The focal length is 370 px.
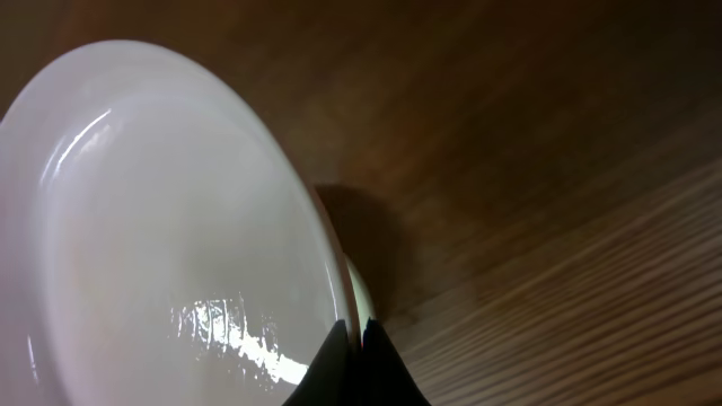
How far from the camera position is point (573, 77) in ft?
0.777

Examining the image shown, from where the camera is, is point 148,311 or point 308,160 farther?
point 308,160

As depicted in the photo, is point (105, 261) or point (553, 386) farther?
point (553, 386)

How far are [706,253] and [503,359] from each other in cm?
14.8

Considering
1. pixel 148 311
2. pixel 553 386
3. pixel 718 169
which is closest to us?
pixel 148 311

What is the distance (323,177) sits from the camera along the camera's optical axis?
31.2 centimetres

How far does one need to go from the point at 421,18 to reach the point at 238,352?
24.9 cm

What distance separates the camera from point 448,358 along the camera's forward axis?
0.969 feet

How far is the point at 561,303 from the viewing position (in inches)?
10.20

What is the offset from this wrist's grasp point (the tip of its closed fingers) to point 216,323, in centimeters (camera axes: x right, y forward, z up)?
(-4.9, 3.1, -0.7)

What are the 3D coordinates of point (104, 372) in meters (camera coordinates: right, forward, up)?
(-0.103, 0.147, -0.069)

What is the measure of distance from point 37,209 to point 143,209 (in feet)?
0.177

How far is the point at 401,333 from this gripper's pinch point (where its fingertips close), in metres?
0.228

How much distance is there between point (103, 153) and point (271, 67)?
21.4 centimetres

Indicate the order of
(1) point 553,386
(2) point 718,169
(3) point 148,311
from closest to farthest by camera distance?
(3) point 148,311, (2) point 718,169, (1) point 553,386

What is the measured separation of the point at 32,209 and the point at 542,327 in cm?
30.4

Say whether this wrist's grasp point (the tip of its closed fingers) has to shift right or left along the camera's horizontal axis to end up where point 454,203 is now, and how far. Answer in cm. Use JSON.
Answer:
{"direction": "right", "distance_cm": 7.3}

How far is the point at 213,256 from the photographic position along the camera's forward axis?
0.397 feet

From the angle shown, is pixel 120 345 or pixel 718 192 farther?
pixel 718 192

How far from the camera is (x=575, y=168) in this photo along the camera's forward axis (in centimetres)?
24.4

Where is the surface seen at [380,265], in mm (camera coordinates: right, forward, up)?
(19, 304, -53)

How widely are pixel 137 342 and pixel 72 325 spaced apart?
0.034 meters

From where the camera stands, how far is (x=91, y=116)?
0.408ft

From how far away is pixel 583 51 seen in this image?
0.233 metres

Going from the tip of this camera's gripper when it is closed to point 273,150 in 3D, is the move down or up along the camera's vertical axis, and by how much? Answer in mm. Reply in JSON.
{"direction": "up", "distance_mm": 50}

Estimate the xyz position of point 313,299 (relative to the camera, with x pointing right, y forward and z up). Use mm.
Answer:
(-13, 110, -29)

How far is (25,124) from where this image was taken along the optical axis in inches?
5.12
